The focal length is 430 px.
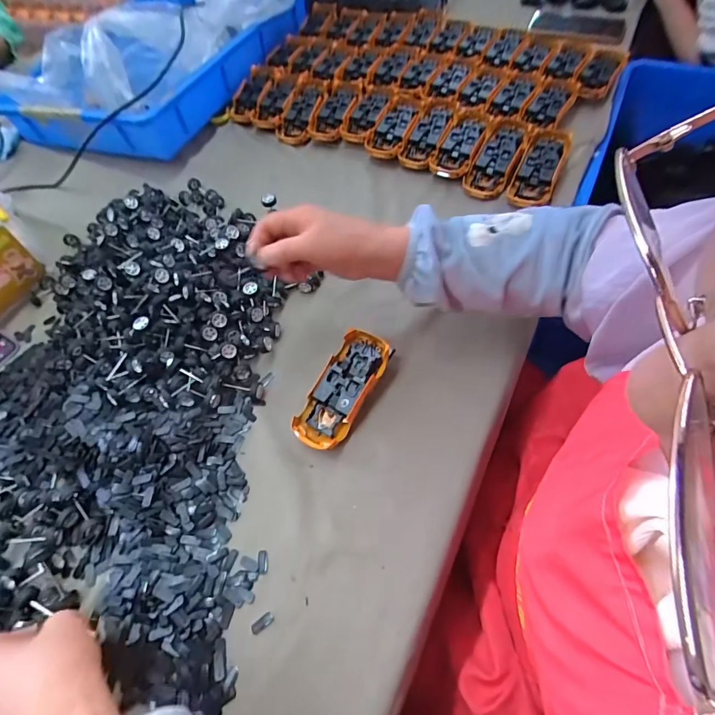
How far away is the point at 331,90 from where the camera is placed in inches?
27.98

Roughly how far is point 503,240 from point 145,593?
17.53 inches

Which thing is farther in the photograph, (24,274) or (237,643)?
(24,274)

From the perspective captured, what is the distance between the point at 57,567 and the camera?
0.388 m

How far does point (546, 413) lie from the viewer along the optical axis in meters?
0.540

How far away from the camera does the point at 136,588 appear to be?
37.8cm

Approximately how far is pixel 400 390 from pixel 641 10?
825mm

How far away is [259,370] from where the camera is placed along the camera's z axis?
49.0 cm

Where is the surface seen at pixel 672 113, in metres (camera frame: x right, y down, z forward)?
(0.552, -0.427, 0.749)

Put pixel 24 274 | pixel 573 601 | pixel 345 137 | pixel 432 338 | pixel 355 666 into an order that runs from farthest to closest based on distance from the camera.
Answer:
pixel 345 137, pixel 24 274, pixel 432 338, pixel 355 666, pixel 573 601

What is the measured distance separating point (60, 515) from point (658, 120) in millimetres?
1050

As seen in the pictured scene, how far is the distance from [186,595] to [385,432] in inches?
9.00

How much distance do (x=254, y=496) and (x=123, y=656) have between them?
159 millimetres

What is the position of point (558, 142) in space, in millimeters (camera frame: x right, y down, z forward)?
(272, -291, 578)

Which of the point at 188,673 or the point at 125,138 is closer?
the point at 188,673

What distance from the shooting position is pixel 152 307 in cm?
50.0

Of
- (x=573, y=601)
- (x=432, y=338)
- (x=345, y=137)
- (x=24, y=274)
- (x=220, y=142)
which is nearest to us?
(x=573, y=601)

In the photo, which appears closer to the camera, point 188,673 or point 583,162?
point 188,673

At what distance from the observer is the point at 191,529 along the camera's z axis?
0.401 meters

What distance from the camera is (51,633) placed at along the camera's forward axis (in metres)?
0.290

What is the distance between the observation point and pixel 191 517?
407 millimetres

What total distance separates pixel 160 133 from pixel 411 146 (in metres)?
0.385

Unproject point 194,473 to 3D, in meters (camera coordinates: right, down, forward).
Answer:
(-0.162, 0.116, 0.426)
